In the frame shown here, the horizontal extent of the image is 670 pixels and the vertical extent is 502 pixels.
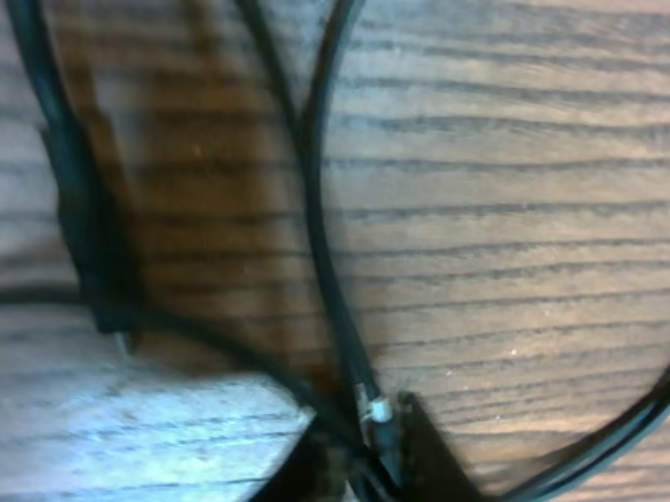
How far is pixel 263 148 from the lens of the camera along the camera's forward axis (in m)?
0.09

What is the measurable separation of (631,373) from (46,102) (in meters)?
0.16

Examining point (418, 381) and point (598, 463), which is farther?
point (598, 463)

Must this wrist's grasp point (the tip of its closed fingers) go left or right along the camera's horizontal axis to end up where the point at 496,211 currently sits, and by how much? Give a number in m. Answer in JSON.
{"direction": "right", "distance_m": 0.030}

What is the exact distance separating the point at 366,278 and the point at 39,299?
6.2 cm

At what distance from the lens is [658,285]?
0.403ft

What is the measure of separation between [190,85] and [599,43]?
0.09m

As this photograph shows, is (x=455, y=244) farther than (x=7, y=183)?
Yes

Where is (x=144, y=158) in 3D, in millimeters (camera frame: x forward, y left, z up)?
(85, 34, 17)

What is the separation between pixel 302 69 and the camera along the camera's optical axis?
8.7 centimetres

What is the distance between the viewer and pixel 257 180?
0.09 meters

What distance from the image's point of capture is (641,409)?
135 millimetres

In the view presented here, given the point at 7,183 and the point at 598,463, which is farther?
the point at 598,463

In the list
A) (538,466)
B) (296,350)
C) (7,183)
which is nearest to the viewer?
(7,183)

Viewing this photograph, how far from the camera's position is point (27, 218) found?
0.08 m

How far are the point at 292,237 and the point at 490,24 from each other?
61mm

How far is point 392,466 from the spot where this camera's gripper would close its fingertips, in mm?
23

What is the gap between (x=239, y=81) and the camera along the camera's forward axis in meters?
0.09

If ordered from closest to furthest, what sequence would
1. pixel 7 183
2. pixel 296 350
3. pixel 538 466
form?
pixel 7 183 → pixel 296 350 → pixel 538 466

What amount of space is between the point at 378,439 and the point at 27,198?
0.287 feet

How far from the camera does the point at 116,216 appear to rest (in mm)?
87

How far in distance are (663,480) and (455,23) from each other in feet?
0.55

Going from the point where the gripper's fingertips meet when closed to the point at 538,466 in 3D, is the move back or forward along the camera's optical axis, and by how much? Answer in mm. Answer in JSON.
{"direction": "forward", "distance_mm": 36}

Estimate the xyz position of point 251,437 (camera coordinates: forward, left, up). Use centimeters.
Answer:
(10.6, 1.9, -4.3)

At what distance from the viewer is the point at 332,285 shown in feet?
0.33

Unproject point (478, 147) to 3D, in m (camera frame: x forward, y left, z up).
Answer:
(0.099, -0.032, 0.023)

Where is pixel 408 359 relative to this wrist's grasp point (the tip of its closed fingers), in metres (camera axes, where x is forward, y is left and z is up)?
(0.015, -0.009, 0.007)
